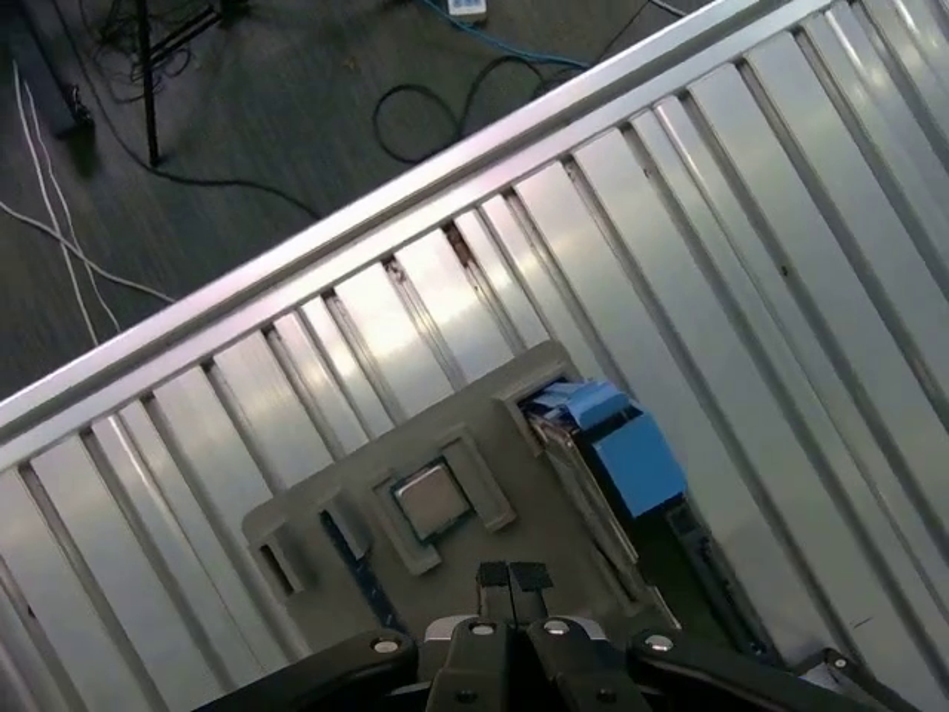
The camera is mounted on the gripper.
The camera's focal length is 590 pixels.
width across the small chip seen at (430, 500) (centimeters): 3.1
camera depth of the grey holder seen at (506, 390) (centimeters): 32.2
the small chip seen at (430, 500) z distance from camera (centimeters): 31.8
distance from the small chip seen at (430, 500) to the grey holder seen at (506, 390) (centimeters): 7.2
